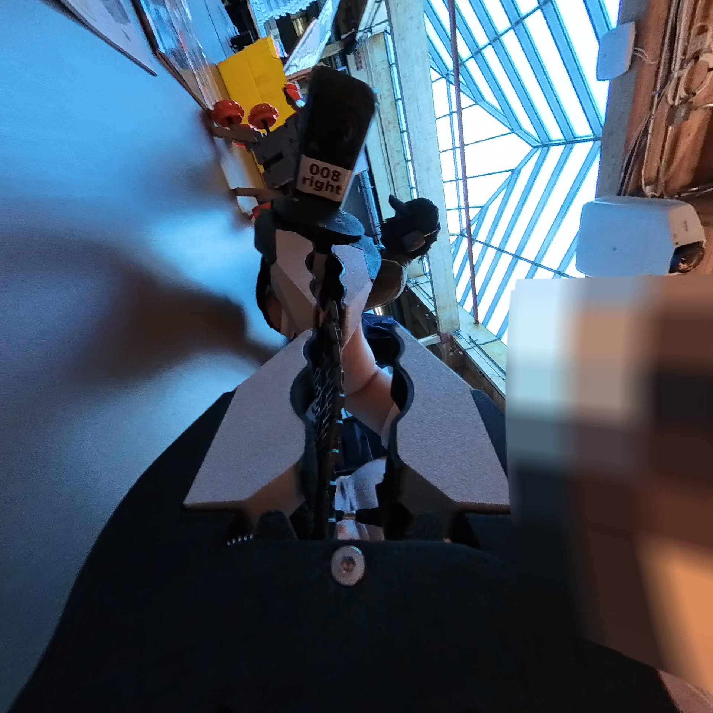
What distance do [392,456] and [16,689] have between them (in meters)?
0.09

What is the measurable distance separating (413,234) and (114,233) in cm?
122.5

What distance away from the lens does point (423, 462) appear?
71mm

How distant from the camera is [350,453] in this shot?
140.0 cm

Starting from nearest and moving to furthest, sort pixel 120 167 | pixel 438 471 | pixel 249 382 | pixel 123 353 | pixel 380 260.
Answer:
pixel 438 471 < pixel 249 382 < pixel 123 353 < pixel 120 167 < pixel 380 260

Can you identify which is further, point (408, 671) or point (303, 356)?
point (303, 356)

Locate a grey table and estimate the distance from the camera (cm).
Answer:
[96,366], 10.6 cm

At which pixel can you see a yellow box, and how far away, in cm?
(254, 85), 50.5 cm

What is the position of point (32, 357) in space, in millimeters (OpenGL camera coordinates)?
(-95, 0, -87)

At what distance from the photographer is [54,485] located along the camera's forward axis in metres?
0.08

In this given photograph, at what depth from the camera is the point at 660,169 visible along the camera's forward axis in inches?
82.85

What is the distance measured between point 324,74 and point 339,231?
0.09m

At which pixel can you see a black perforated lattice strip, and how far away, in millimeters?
[328, 389], 125 millimeters

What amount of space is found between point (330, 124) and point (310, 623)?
0.25 m

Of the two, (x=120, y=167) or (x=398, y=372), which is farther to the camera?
(x=120, y=167)

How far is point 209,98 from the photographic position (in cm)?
37.0

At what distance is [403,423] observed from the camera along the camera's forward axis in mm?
82

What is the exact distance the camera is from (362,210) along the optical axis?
15.129ft

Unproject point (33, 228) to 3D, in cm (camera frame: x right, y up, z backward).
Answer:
(-10.8, 4.3, -10.0)

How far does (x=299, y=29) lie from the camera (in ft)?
16.23
